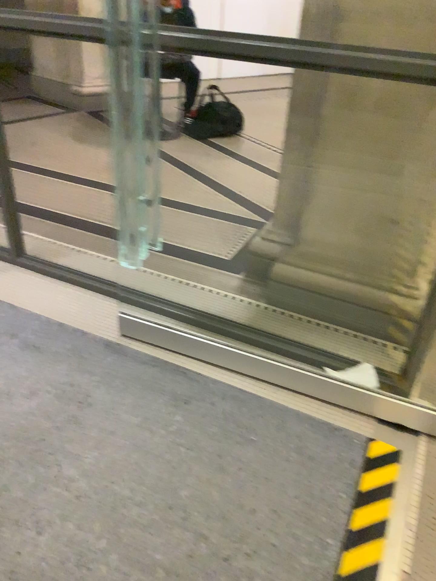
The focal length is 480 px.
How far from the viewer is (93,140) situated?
14.5ft

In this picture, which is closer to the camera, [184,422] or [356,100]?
[184,422]

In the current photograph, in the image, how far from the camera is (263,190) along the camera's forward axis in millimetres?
3619

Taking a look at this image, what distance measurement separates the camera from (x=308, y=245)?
2.23 metres

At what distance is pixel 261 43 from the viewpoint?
1.50 meters

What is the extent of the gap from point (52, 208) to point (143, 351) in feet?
5.28

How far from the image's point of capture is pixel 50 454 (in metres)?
1.55

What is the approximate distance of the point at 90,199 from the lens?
3328 millimetres

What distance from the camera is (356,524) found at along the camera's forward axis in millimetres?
1399

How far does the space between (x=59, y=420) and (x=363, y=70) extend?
1.49 meters

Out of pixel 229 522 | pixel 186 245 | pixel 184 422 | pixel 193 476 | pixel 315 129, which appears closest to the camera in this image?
pixel 229 522

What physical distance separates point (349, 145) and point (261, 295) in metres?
0.83

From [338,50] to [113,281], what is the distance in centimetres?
147

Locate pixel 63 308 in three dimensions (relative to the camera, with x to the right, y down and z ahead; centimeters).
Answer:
(-70, 11, 220)

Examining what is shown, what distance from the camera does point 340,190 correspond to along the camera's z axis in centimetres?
204

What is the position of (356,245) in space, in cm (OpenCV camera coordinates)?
(61, -17, 212)

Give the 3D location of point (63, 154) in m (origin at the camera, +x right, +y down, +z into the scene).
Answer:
(-1.29, -1.10, 4.06)

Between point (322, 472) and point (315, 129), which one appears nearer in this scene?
point (322, 472)

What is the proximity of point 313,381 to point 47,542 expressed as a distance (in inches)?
40.0

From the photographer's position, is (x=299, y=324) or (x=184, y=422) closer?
(x=184, y=422)

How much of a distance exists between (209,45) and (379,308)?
129 cm

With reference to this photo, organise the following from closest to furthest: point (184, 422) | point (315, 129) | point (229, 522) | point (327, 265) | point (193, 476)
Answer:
point (229, 522)
point (193, 476)
point (184, 422)
point (315, 129)
point (327, 265)

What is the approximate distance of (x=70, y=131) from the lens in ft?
15.2
